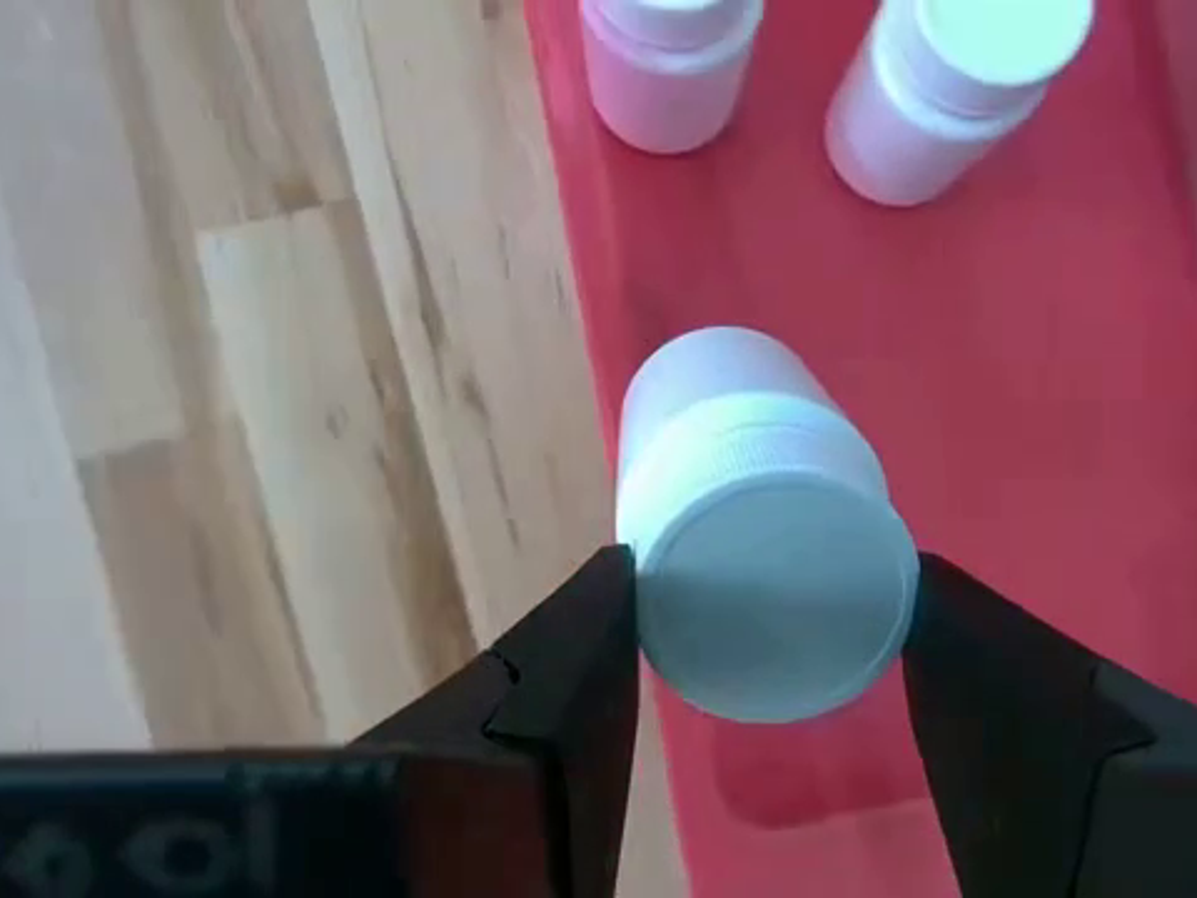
<question>The glossy red-pink basket @ column 1155, row 347: which way does the white bottle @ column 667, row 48 have to move to get there, right or left?</question>
<answer>right</answer>
<question>If the gripper picked up the glossy red-pink basket @ column 1155, row 347, would it bring it closer to the camera or farther from the camera to place it at the white cap @ column 761, row 527?</question>
<answer>closer</answer>
<question>With an aperture of 50 mm, is the gripper wide enough for the white cap @ column 761, row 527?</question>
<answer>Yes</answer>
<question>To reach where the white bottle sits, must the white cap @ column 761, row 527 move closer to the camera or farther from the camera?</question>
<answer>farther</answer>
<question>What horizontal direction, left or right, takes the glossy red-pink basket @ column 1155, row 347 to the white cap @ column 761, row 527 in this picture?</question>
<answer>left</answer>
<question>To get to the white cap @ column 761, row 527, does the white bottle need to travel up or down in the frame?</question>
<answer>down</answer>
